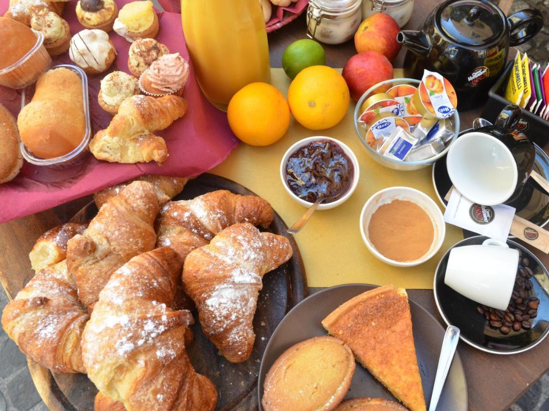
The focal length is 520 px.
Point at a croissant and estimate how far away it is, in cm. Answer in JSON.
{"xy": [231, 284], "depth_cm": 53.4}
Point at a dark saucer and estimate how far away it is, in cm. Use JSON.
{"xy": [528, 196], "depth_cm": 62.9}
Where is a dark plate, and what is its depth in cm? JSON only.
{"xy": [478, 322], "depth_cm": 56.4}
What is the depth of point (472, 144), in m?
0.629
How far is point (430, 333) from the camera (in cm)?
55.0
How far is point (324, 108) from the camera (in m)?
0.642
